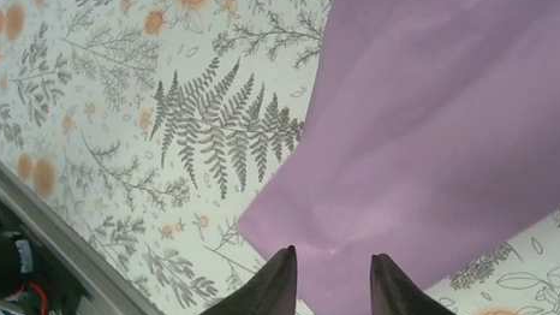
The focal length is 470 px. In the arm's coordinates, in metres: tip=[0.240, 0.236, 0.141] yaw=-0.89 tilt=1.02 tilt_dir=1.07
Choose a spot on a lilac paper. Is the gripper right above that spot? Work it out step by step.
Lilac paper: pixel (544, 47)
Where the gripper would land: (417, 250)
Error right in the image ~ 0.054 m
Error up in the image ~ 0.080 m
Image right, in the arm's axes = (cos(yaw), sin(yaw)) = (cos(-0.89), sin(-0.89)) = (0.629, -0.777)
Image up, in the arm's axes = (-sin(yaw), cos(yaw)) = (0.777, 0.629)
Move = error right * image right + error up * image up = 0.054 * (0.629, -0.777) + 0.080 * (0.777, 0.629) = (0.096, 0.008) m
Target = tip + move = (0.240, 0.236) + (0.096, 0.008) = (0.336, 0.244) m
Distance to move = sqrt(0.096**2 + 0.008**2) = 0.096 m
Lined up (within 0.02 m)? 0.096 >= 0.02, so no
